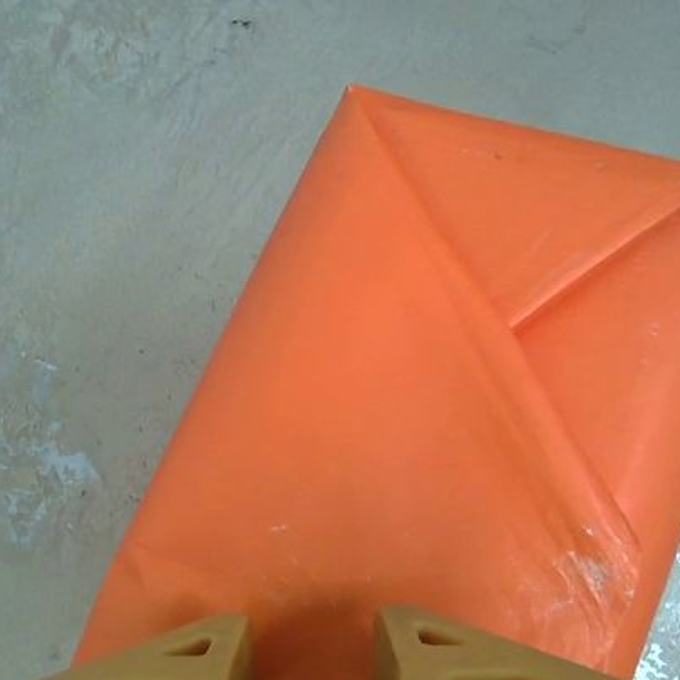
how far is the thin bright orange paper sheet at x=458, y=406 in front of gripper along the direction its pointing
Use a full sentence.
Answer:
Moving straight along its axis, the tool tip reaches the level of the thin bright orange paper sheet after 18 mm.
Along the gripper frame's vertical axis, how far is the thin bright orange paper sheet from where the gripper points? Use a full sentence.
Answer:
In the gripper's frame, the thin bright orange paper sheet sits relative to its pointing line, up or down, at 28 mm up.
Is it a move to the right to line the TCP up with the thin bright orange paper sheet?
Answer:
yes
